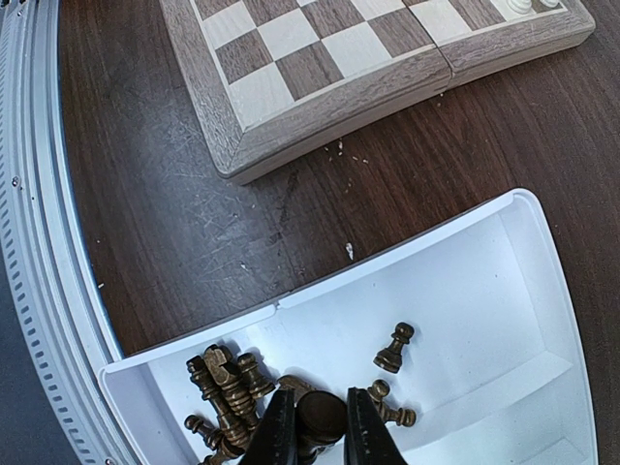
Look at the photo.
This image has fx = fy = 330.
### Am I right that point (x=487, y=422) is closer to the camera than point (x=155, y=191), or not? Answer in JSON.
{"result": true}

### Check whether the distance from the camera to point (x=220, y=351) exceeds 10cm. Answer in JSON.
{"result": true}

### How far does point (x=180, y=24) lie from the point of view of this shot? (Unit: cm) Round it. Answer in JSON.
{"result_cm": 18}

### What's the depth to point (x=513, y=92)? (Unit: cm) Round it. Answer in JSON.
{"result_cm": 18}

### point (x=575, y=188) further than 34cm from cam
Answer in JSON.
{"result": false}

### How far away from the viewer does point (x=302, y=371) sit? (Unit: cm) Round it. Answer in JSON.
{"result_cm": 18}

